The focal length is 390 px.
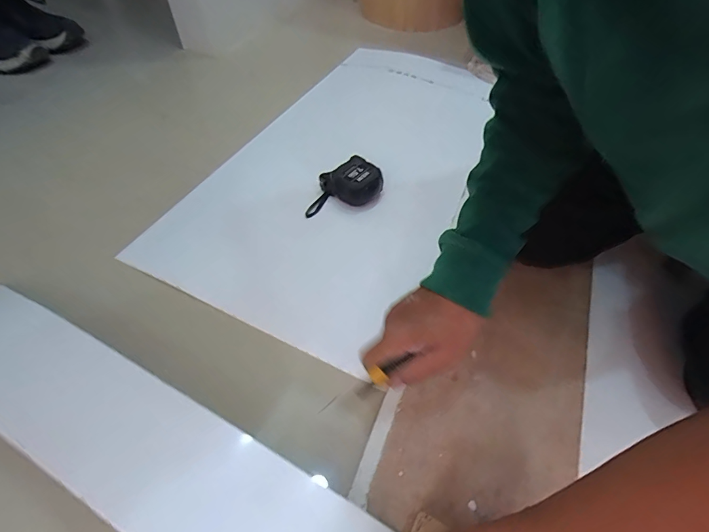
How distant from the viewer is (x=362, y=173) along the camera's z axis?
61.2 centimetres

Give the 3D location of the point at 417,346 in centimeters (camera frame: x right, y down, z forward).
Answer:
(5.7, 7.4, 35.4)

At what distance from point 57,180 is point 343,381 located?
3.118 feet

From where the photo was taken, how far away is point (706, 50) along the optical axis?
0.506 ft

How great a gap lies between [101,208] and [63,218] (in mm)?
111

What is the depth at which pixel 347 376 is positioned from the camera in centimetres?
44.6

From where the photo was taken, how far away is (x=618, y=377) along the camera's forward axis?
54.1 centimetres

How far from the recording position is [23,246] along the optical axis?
1020 mm

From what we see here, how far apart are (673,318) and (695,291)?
4.1 cm

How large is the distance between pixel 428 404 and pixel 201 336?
29.1 cm

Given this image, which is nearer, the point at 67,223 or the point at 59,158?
the point at 59,158

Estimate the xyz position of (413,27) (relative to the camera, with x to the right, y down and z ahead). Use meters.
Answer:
(0.160, -0.651, 1.055)

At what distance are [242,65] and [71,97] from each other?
1.427 ft

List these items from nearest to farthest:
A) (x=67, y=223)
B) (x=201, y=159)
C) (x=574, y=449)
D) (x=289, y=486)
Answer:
(x=289, y=486), (x=574, y=449), (x=67, y=223), (x=201, y=159)

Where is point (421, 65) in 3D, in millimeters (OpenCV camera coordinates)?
(154, -466, 896)

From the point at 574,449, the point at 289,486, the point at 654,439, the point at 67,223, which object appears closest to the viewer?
the point at 654,439

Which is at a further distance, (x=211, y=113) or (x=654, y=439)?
(x=211, y=113)

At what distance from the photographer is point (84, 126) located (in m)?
0.88

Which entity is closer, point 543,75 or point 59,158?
point 543,75

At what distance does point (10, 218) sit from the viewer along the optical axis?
0.95 metres

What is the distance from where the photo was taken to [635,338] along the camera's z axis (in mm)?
503

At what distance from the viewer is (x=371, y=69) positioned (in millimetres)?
883

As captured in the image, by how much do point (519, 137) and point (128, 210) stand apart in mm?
1203
